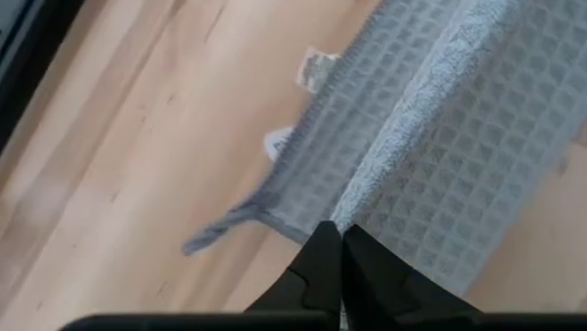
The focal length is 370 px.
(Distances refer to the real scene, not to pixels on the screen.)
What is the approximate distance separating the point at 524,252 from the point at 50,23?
0.887ft

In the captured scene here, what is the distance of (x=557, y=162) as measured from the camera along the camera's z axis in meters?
0.129

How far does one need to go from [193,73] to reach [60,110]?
0.091 meters

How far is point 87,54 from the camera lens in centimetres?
21.6

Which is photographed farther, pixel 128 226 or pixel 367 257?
pixel 128 226

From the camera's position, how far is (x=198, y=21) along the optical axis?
0.628 feet

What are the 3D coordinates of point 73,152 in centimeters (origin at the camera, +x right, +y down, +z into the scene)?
(-12.4, -0.7, 21.1)

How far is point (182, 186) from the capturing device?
0.182 m

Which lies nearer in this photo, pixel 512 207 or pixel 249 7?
pixel 512 207

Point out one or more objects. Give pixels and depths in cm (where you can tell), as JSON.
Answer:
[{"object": "cloth", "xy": [451, 120]}, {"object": "small white tag", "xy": [314, 66], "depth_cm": 16.6}]

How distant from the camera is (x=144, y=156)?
19.3 centimetres

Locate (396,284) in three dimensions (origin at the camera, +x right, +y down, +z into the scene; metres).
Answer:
(0.019, 0.022, 0.067)

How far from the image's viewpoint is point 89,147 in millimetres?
207

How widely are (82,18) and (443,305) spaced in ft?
0.803

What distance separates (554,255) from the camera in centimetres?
12.5

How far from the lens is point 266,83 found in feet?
0.569

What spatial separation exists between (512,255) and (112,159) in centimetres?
19.4

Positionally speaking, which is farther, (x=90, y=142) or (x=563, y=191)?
(x=90, y=142)
